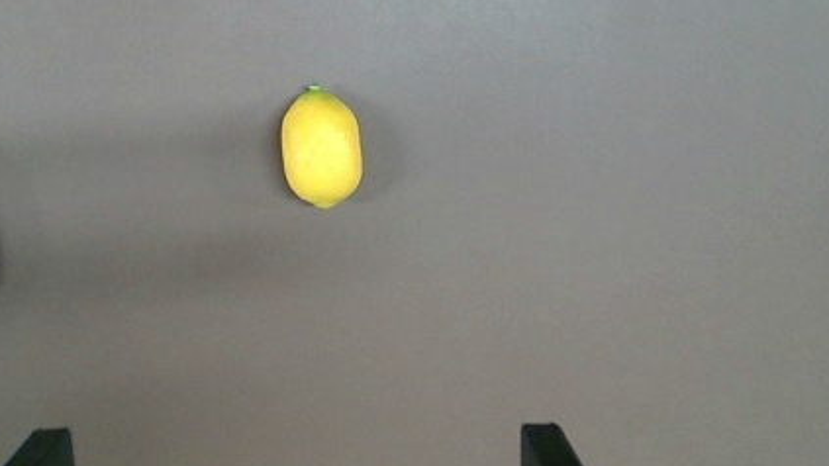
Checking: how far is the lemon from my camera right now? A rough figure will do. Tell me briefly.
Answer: It's 55 centimetres away.
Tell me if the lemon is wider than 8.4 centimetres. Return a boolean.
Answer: false
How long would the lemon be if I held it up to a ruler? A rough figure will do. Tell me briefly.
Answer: I make the lemon about 9 centimetres.
